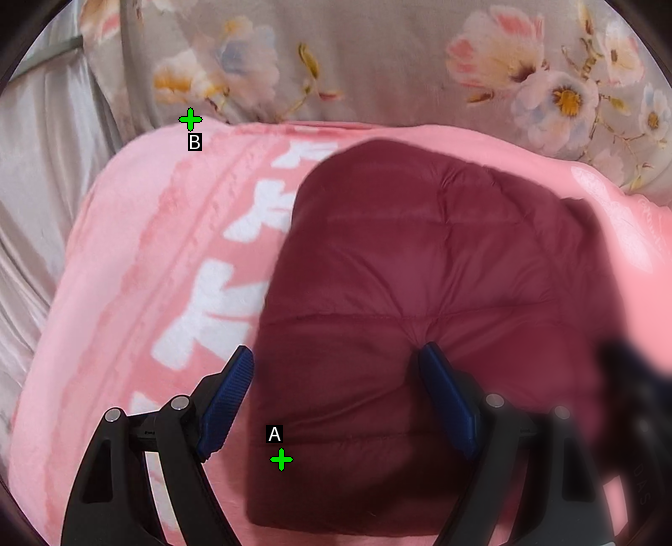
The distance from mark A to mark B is 59.3 cm.
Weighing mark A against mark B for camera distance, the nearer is mark A.
